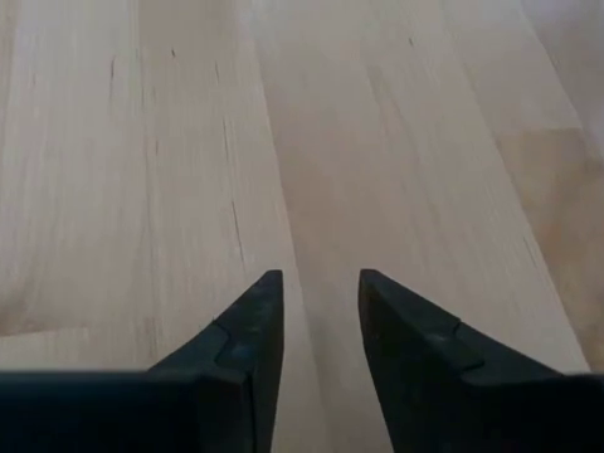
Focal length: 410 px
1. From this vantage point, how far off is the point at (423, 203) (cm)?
16 cm.
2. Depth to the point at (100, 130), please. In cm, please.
15 cm.
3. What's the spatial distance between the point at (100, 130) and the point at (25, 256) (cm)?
5 cm.
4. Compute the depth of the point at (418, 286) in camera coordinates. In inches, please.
6 in.
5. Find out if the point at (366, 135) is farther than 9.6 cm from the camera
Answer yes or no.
Yes.
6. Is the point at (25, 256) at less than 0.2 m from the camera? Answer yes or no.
Yes.
